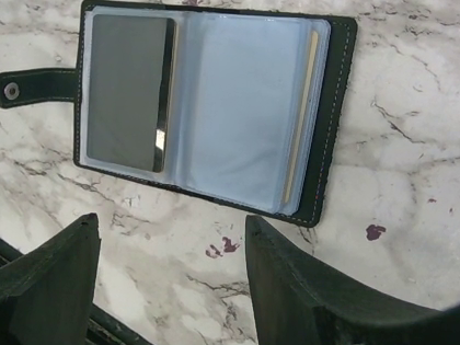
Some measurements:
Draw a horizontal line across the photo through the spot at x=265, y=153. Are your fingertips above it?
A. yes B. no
B

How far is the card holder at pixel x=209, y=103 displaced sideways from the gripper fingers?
2 cm right

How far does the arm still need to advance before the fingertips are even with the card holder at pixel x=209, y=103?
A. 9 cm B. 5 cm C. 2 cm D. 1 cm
A

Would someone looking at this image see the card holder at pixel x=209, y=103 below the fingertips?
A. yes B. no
B

